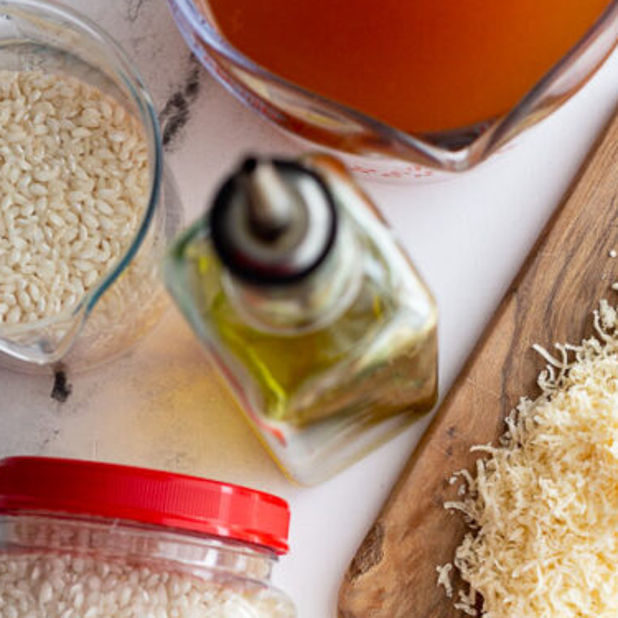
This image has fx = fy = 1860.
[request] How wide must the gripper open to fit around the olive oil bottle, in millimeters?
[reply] 62
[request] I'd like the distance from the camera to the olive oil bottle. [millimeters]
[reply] 495
